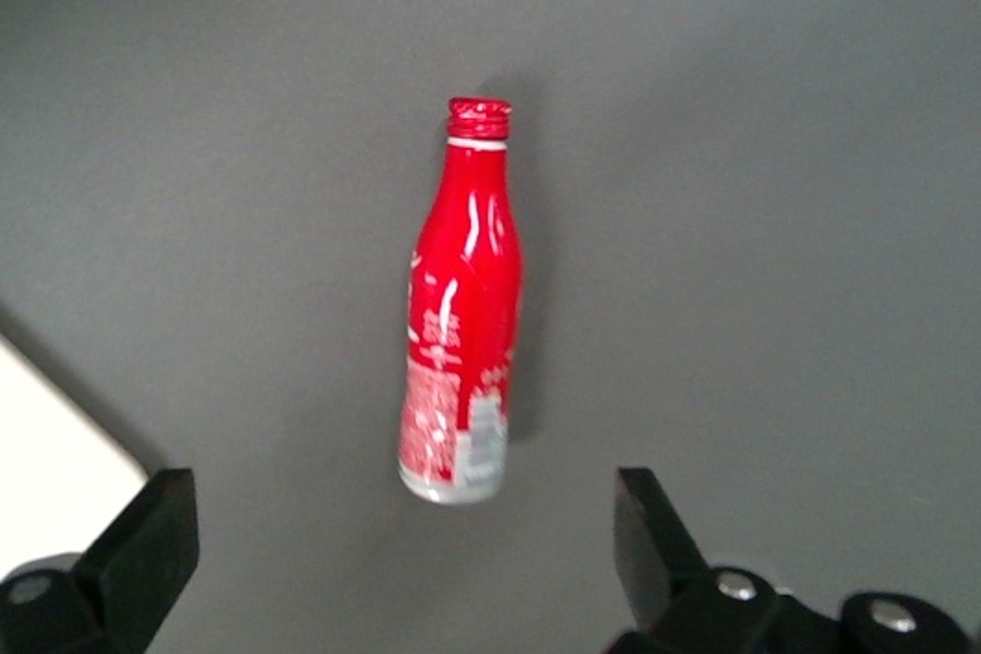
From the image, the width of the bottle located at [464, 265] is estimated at 4.7 cm.
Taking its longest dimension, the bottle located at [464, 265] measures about 17.6 cm.
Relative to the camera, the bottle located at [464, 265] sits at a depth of 29.3 cm.
